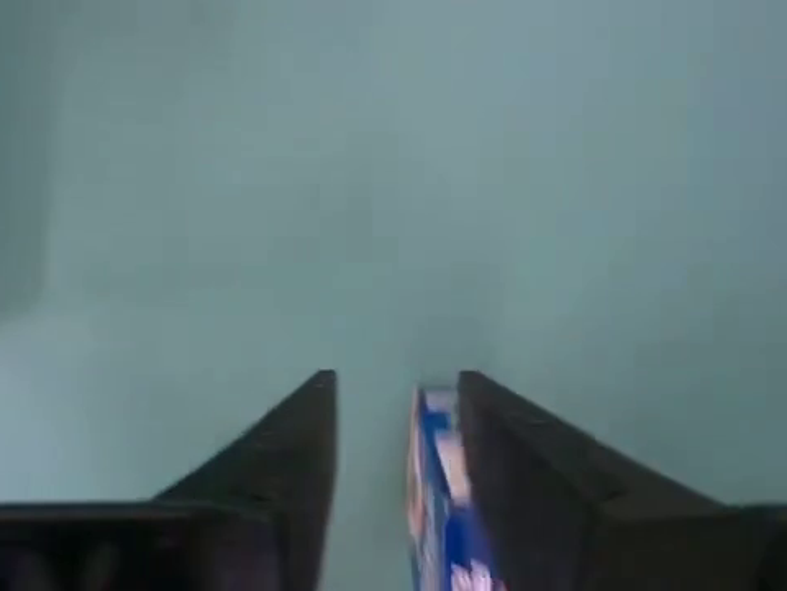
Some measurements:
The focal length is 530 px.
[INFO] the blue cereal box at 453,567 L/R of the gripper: Right
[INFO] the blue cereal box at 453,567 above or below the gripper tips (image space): Below
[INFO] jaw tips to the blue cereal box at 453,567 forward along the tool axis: 29 millimeters
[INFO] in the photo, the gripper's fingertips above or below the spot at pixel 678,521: Above
